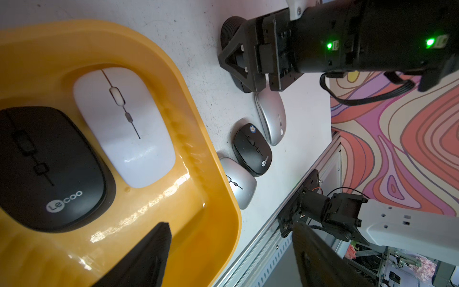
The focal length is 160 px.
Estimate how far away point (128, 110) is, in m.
0.14
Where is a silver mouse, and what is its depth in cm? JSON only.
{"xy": [270, 105], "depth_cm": 28.3}
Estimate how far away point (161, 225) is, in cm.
8.9
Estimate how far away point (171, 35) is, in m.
0.18
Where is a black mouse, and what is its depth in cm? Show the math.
Position in the image: (58, 188)
Endpoints: (57, 110), (57, 231)
Size in pixels = 231 - 110 = 121 px
Actual size: about 8.6 cm
Distance = focal length * actual size / size in pixels = 160 * 8.6 / 121 = 11.4 cm
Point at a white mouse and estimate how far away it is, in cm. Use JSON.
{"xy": [115, 103], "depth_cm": 13.7}
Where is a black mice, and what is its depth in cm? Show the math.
Position in the image: (251, 146)
Endpoints: (238, 130), (265, 171)
Size in pixels = sqrt((265 - 238)^2 + (171 - 130)^2) = 49 px
Actual size: about 8.4 cm
Distance = focal length * actual size / size in pixels = 160 * 8.4 / 49 = 27.4 cm
